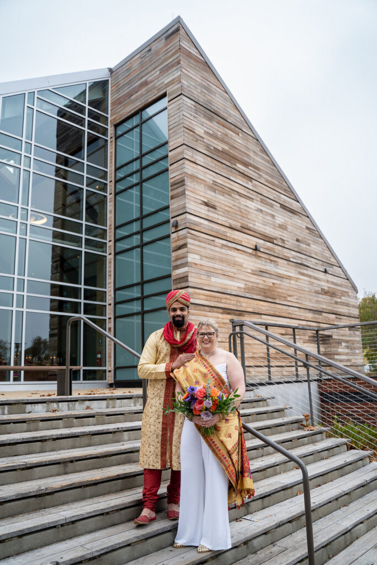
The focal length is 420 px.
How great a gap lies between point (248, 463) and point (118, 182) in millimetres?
10252

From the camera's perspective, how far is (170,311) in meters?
3.47

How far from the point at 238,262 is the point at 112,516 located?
780cm

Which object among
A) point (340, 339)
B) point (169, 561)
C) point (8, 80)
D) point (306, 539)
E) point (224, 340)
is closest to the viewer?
point (169, 561)

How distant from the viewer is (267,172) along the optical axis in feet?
41.7

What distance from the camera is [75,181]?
476 inches

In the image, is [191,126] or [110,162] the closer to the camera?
[191,126]

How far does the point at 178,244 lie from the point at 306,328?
3.40 meters

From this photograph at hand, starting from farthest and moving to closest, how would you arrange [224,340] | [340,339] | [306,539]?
[340,339] > [224,340] > [306,539]

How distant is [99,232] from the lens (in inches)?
474

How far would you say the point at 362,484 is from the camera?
488cm

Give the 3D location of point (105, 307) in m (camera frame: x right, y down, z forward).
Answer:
(-2.26, 0.67, 11.52)

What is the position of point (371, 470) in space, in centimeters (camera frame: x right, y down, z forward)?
(236, 242, 542)

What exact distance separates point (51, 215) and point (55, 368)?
21.7 ft

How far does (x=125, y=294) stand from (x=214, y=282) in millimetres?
2698

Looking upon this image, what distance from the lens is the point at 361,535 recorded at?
159 inches

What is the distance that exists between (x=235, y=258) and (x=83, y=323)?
4.37m

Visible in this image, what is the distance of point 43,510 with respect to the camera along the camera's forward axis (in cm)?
318

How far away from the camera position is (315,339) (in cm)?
1252

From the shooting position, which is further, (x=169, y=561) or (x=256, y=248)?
(x=256, y=248)

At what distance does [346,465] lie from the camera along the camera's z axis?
527 cm

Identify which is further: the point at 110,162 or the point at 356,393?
the point at 110,162

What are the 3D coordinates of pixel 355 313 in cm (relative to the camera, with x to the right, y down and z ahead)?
(586, 109, 1477)
